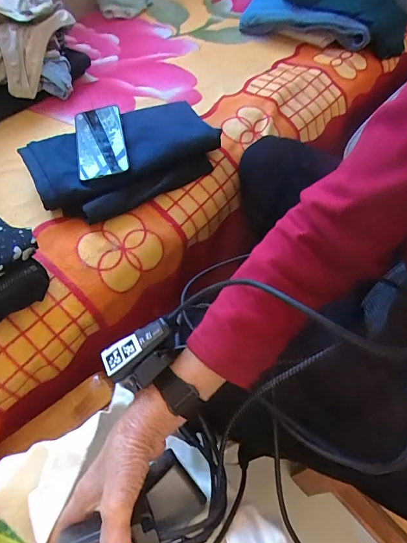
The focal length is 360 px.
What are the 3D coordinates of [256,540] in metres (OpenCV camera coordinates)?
(0.045, 0.230, 0.319)

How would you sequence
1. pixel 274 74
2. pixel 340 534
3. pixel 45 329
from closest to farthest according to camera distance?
pixel 45 329 → pixel 340 534 → pixel 274 74

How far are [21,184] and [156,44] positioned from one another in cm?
51.5

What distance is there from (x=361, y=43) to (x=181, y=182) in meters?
0.58

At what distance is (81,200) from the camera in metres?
0.53

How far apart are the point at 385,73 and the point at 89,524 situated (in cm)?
104.2

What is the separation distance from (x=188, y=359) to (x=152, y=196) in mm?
325

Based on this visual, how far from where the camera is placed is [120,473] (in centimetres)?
27.8

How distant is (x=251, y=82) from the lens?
75.0 centimetres

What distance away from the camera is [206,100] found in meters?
0.71

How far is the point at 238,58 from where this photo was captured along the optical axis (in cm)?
82.1

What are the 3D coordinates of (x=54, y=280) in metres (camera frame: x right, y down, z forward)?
(-0.205, 0.012, 0.487)

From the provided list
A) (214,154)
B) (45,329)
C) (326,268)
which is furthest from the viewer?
(214,154)

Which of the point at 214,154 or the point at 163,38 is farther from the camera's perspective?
the point at 163,38

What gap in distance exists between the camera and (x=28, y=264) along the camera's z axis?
43.3 centimetres

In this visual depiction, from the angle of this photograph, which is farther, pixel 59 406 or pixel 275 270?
pixel 59 406

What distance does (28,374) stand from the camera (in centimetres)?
46.4

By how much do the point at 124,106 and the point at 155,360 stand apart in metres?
0.70

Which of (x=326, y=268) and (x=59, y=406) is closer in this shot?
(x=326, y=268)

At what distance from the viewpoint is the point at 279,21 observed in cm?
85.6

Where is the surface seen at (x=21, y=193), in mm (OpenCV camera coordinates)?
(-298, -127, 573)

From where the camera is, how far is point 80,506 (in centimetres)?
30.4

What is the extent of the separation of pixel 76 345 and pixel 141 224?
0.20 meters
